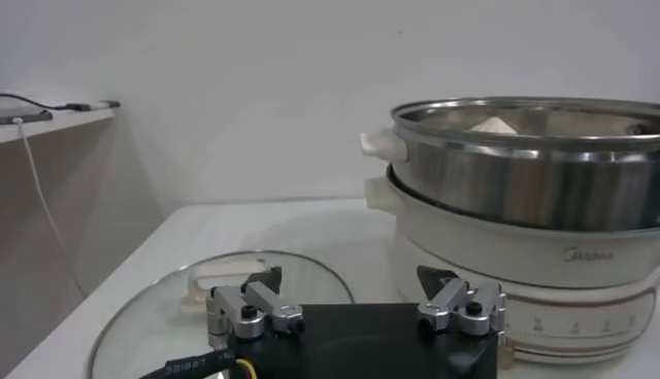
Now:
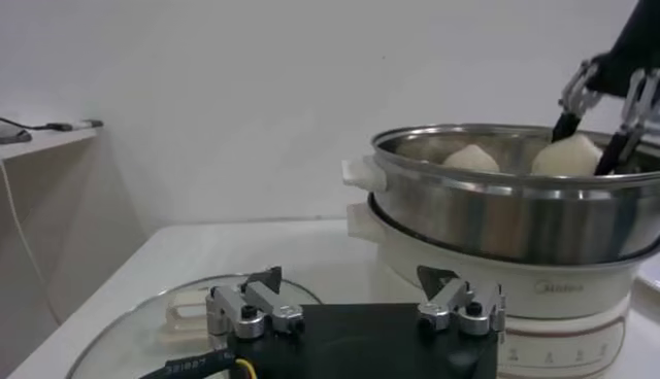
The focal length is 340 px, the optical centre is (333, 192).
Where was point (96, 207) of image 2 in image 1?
[116, 188]
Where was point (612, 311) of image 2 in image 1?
[642, 281]
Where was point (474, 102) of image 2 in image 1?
[494, 76]
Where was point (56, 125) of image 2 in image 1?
[75, 105]
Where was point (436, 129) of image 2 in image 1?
[457, 102]
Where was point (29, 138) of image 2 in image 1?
[50, 117]
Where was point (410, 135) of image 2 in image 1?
[430, 109]
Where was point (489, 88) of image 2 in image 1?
[510, 61]
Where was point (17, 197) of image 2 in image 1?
[41, 178]
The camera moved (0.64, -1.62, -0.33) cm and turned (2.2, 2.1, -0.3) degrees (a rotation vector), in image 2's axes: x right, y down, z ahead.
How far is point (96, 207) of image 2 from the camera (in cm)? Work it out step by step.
Match in image 1: (116, 188)
Lens distortion: small
Corrected for the turn = (116, 188) rotated by (-2.2, -2.1, 0.3) degrees = (98, 200)
Parallax in y = 200 - 207 = -7 px, too small to triangulate
Estimated depth ~ 70.3 cm
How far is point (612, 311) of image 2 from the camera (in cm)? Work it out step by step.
Match in image 1: (642, 281)
Lens distortion: small
Corrected for the turn = (642, 281) rotated by (-2.2, -2.1, 0.3) degrees = (623, 294)
Parallax in y = 294 - 311 = -17 px
Pixels from centre = 294 - 192 = 102 px
Depth = (focal length * move down - pixels from centre * move ahead) / parallax = (340 * (-1.62) - 102 * (-0.33)) / (-17) = (-550.8 - (-33.66)) / (-17) = -517.14 / (-17) = 30.4 cm
